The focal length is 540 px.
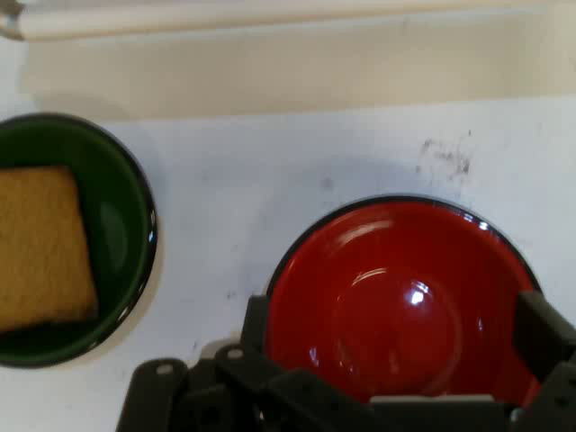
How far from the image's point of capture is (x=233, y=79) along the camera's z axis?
1.296 ft

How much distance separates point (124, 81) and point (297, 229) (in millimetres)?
170

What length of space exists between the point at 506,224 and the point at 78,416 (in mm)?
314

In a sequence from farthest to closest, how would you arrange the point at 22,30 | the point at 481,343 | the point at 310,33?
the point at 310,33
the point at 481,343
the point at 22,30

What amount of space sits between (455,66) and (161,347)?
11.00 inches

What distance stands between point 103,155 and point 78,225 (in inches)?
2.05

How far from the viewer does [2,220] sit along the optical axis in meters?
0.341

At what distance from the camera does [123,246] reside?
0.378 m

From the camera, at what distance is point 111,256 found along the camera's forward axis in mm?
379

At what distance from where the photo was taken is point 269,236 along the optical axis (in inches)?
14.80

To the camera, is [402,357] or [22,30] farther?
[402,357]

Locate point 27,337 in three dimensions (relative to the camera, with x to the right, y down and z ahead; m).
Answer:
(-0.167, 0.078, 0.351)

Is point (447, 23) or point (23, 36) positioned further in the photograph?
point (447, 23)

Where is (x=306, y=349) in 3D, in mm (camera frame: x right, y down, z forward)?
(11, 85, 344)

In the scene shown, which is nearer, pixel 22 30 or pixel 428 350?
pixel 22 30

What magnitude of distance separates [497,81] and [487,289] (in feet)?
0.472

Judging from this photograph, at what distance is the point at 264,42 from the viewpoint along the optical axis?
1.298ft

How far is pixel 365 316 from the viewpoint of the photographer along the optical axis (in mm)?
356

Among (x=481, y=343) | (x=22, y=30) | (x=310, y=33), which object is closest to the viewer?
(x=22, y=30)

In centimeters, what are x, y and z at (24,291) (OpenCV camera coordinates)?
(-16.4, 4.7, 34.2)

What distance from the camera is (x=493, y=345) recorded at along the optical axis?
333 mm

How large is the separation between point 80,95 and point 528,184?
32.3 centimetres

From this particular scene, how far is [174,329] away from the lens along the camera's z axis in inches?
14.75
